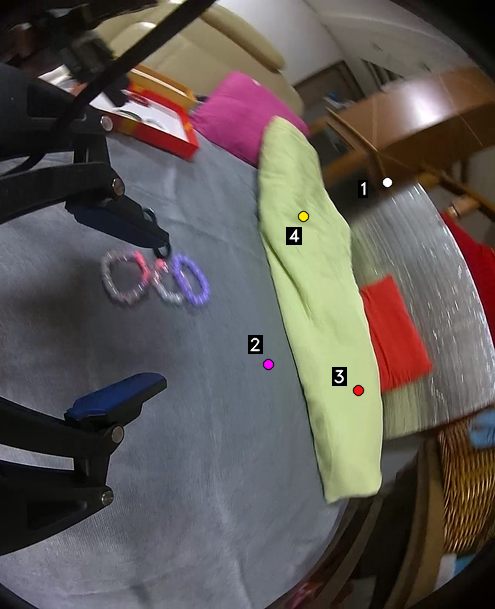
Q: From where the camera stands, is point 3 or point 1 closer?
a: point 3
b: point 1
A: a: point 3
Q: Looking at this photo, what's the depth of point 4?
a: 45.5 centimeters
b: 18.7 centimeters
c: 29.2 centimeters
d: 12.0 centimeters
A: a: 45.5 centimeters
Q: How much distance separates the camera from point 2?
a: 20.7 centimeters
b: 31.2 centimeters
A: b: 31.2 centimeters
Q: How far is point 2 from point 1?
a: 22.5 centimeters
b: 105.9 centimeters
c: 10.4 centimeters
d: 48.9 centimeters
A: b: 105.9 centimeters
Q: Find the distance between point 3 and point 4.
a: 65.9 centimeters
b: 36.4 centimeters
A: b: 36.4 centimeters
